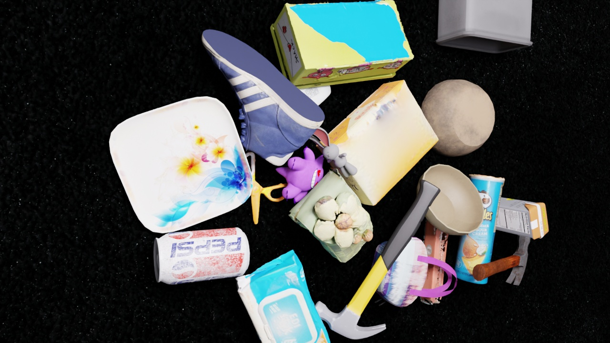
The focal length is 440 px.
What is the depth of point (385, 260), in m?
0.786
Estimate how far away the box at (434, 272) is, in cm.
92.5
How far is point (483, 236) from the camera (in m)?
0.907
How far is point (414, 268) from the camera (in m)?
0.833
